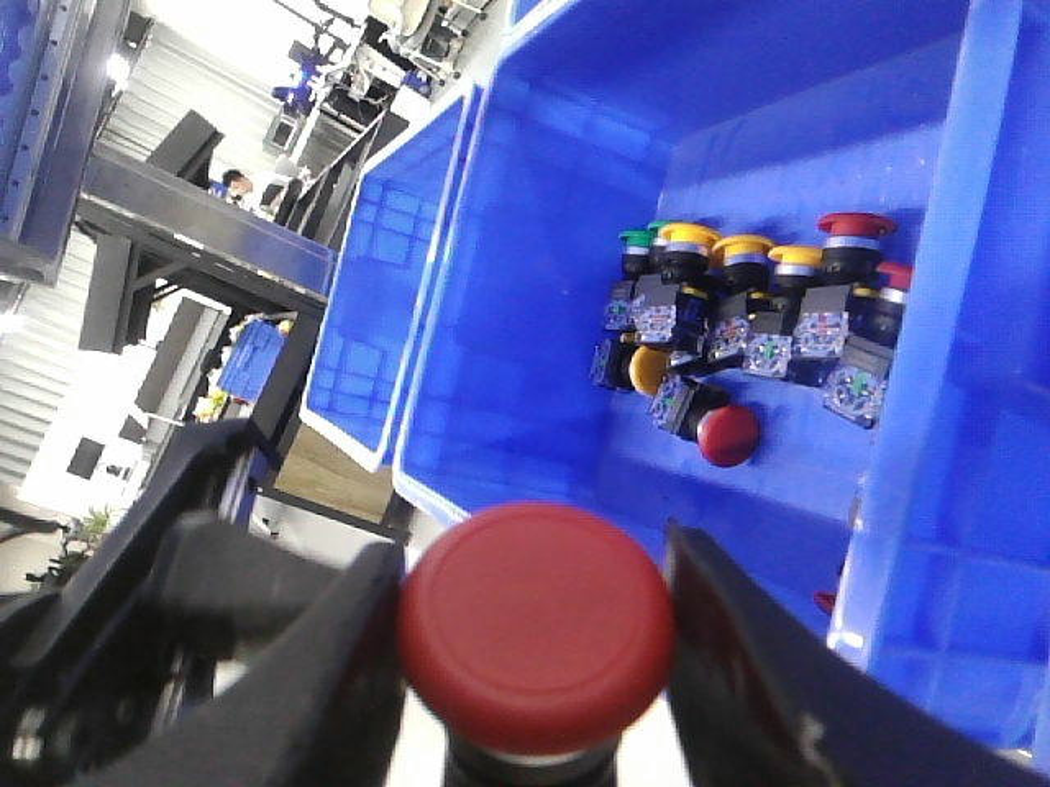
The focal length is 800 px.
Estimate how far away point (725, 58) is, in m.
0.514
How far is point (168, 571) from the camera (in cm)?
18.7
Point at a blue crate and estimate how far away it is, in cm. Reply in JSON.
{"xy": [410, 187], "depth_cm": 101.4}
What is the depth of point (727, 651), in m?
0.084
